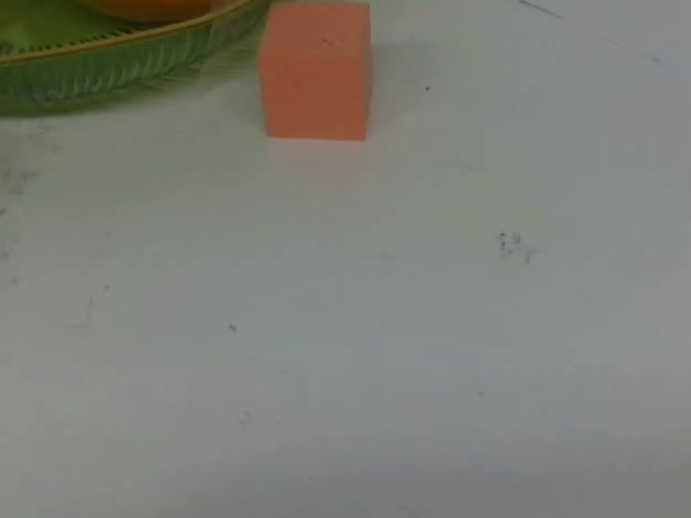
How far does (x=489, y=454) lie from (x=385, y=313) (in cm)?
5.8

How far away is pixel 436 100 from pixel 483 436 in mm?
154

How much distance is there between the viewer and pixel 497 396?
27.4cm

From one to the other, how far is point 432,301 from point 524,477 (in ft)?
0.218

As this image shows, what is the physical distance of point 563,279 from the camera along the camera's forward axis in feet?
0.998

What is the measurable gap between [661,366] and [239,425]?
0.391ft

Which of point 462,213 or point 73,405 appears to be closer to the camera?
point 73,405

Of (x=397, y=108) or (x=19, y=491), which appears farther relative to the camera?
(x=397, y=108)

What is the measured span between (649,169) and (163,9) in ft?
0.636

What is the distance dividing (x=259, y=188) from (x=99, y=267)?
0.059 meters

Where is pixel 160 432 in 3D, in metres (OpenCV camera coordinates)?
(-0.049, 0.046, 0.273)

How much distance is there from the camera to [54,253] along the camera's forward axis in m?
0.326

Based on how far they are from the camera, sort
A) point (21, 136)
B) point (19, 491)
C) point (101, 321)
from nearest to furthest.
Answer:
point (19, 491) → point (101, 321) → point (21, 136)

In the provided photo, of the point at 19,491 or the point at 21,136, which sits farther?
the point at 21,136

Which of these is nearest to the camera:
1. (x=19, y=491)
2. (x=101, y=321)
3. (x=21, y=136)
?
(x=19, y=491)

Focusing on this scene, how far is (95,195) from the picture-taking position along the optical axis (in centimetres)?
34.5

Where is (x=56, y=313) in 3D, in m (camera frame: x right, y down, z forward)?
(-0.085, 0.016, 0.307)

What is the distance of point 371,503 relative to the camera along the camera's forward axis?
0.253 metres

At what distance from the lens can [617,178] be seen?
33.8 centimetres

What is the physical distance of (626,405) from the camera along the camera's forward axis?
26.9 centimetres

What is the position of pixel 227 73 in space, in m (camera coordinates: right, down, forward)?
(-0.046, -0.073, 0.396)

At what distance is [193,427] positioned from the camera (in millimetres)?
273

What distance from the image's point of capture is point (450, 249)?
12.48 inches
